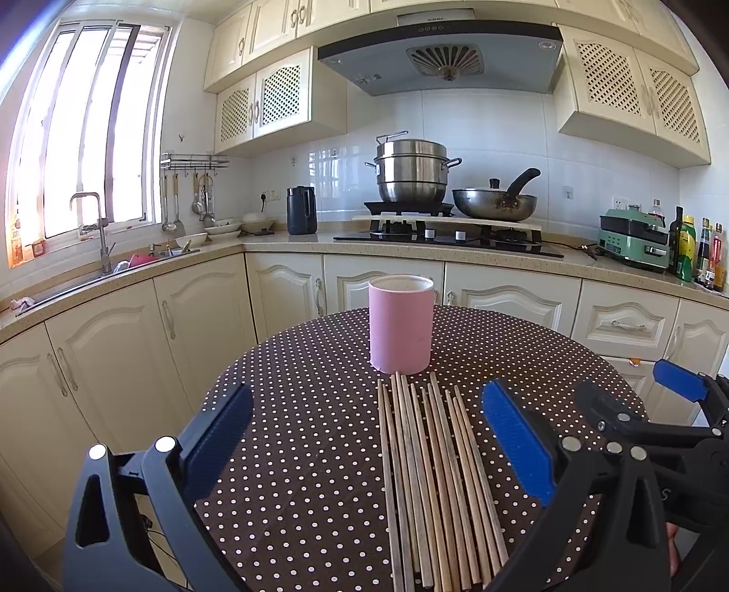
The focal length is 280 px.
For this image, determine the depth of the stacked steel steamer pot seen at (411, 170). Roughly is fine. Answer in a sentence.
In this image, the depth of the stacked steel steamer pot seen at (411, 170) is roughly 91 centimeters.
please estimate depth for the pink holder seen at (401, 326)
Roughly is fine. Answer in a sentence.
Judging by eye, the pink holder seen at (401, 326) is 32 centimeters from the camera.
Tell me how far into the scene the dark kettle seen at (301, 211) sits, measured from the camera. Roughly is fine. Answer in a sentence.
The camera depth at the dark kettle seen at (301, 211) is 123 centimeters.
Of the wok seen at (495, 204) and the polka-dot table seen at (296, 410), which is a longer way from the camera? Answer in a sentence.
As for the wok seen at (495, 204) and the polka-dot table seen at (296, 410), the farther away is the wok.
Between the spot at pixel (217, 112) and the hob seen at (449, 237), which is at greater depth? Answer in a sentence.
Looking at the spot at pixel (217, 112) and the hob seen at (449, 237), the one further back is the spot at pixel (217, 112).
